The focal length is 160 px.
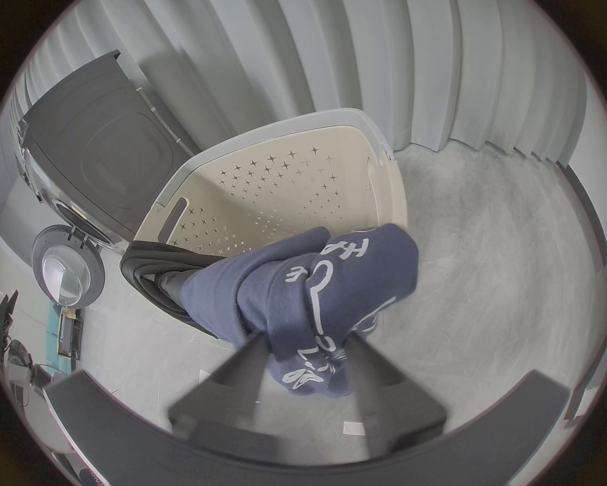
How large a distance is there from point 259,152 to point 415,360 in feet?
1.841

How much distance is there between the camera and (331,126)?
0.697 feet

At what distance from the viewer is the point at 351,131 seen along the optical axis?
0.198m

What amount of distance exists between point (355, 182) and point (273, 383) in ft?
1.691

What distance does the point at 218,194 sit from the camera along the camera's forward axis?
14.45 inches

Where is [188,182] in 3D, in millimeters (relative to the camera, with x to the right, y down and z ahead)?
(-258, -133, 305)

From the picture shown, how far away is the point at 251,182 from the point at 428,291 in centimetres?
50.9

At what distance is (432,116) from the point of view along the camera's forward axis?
1.459ft

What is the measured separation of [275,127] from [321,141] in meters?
0.080

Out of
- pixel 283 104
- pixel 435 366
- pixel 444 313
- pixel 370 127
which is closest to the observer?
pixel 370 127

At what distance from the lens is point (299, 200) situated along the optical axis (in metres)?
0.373

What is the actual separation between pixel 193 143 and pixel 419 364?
1114 millimetres

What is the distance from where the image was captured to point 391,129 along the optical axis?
53.0cm

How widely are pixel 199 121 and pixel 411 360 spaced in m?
1.109

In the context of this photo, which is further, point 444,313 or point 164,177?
point 164,177

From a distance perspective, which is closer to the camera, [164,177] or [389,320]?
[389,320]

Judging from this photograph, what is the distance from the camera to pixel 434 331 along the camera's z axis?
0.993ft

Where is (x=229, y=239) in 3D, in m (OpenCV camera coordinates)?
(-0.210, -0.009, 0.432)

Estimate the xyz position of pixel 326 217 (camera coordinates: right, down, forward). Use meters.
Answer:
(0.055, -0.063, 0.404)

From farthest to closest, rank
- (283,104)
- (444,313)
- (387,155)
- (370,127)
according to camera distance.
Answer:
(283,104), (444,313), (370,127), (387,155)

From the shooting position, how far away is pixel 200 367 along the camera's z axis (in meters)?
0.419

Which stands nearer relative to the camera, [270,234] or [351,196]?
[351,196]

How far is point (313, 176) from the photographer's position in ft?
0.993
